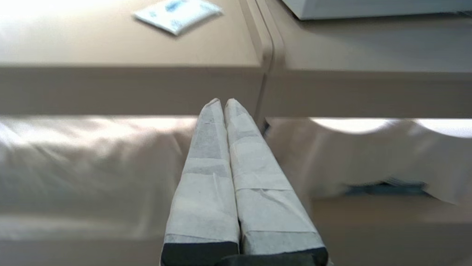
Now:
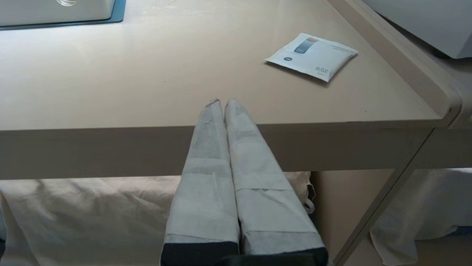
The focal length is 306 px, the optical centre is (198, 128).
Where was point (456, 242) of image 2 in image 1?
[350, 199]
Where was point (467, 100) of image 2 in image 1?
[279, 49]
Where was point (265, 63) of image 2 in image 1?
[132, 17]
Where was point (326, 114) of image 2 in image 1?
[161, 60]
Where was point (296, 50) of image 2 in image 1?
[166, 8]
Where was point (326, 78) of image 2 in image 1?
[175, 30]
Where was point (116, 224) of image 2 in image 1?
[30, 176]
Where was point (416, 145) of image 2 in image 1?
[253, 92]
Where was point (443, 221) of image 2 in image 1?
[333, 179]
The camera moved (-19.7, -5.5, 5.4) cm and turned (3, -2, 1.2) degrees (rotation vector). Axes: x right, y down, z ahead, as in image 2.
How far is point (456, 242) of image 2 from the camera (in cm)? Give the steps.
In image 1: (350, 199)
Lens distortion: small
Without the rotation = (350, 199) rotated by (-3, 2, -1.2) degrees = (367, 214)
Parallax in x = 367 - 456 = -89 px
Pixels from centre = 367 - 198 = 169 px
Depth = (focal length * move right - pixels from centre * move ahead) / parallax = (306 * (-19.7) - 169 * 5.4) / (-89) = (-6028.2 - 912.6) / (-89) = -6940.8 / (-89) = 78.0 cm
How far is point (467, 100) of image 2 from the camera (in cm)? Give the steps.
In image 1: (279, 49)
Lens distortion: small
Without the rotation = (279, 49) rotated by (-3, 2, -1.2) degrees = (288, 63)
Parallax in x = 288 - 467 = -179 px
Pixels from centre = 288 - 198 = 90 px
Depth = (focal length * move right - pixels from centre * move ahead) / parallax = (306 * (-19.7) - 90 * 5.4) / (-179) = (-6028.2 - 486) / (-179) = -6514.2 / (-179) = 36.4 cm
